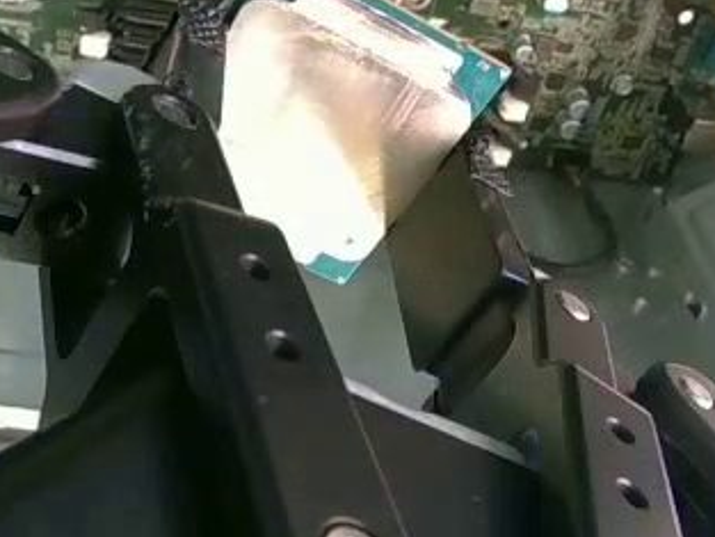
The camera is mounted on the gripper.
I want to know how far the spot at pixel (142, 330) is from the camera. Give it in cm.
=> 9.0 cm, roughly.
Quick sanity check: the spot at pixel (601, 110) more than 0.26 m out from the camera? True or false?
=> True
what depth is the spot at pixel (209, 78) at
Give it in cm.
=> 12.6 cm, roughly.
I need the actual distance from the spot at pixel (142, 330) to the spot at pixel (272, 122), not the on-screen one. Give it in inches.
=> Somewhere around 2.4 in.
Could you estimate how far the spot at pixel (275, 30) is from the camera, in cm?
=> It's roughly 13.4 cm from the lens.
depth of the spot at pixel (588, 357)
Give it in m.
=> 0.113 m, roughly.
